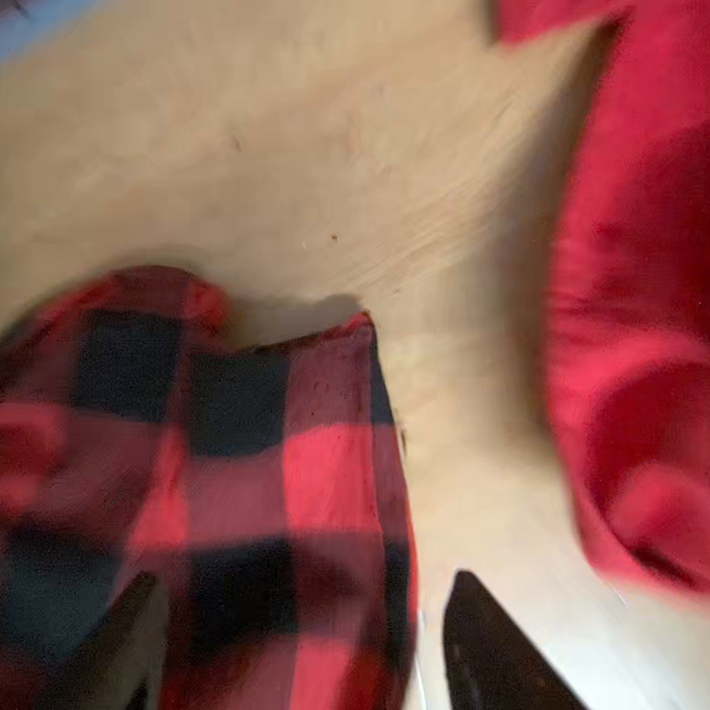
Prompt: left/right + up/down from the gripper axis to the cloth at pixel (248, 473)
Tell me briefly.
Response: It's 1.2 cm left and 2.6 cm down.

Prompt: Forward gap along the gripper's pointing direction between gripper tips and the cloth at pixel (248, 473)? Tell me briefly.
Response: Approximately 6.2 cm.

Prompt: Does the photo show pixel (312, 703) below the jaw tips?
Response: Yes.

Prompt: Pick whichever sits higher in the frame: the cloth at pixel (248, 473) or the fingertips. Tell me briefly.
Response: In the frame, the cloth at pixel (248, 473) appears higher than the fingertips.

